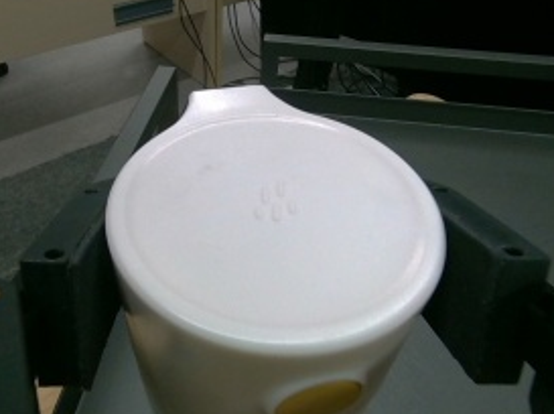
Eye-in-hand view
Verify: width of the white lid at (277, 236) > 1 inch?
Yes.
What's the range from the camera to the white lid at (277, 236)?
2.9 inches.
